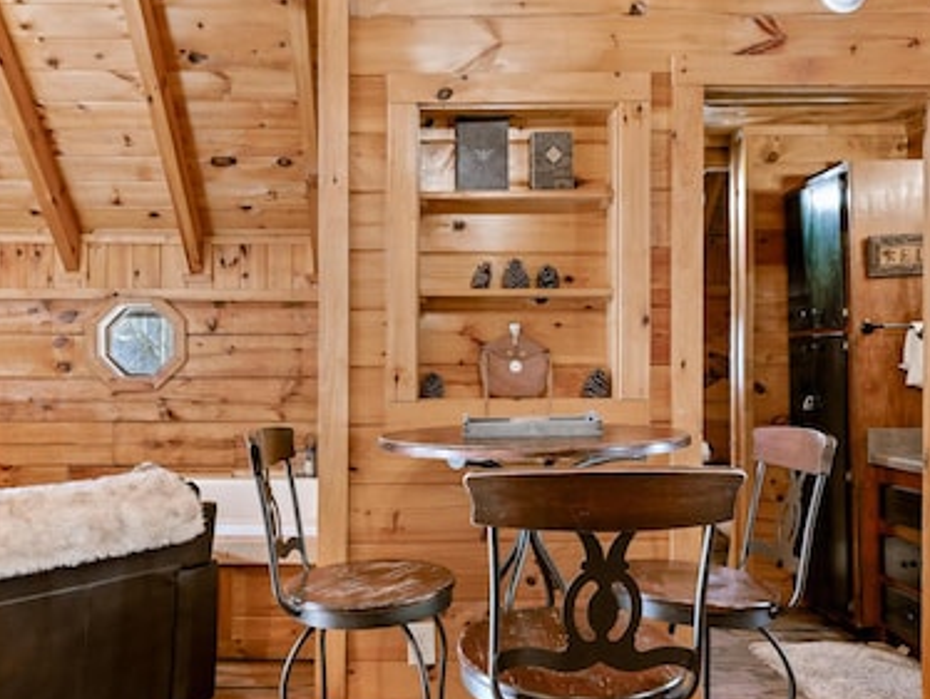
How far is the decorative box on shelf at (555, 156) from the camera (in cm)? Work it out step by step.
Edge pixels: (552, 130), (552, 190)
Actual span: about 18.4 cm
Apparent span = 190 - 130 = 60 px
Focal length: about 840 px
Depth = focal length * actual span / apparent span = 840 * 18.4 / 60 = 257.6 cm
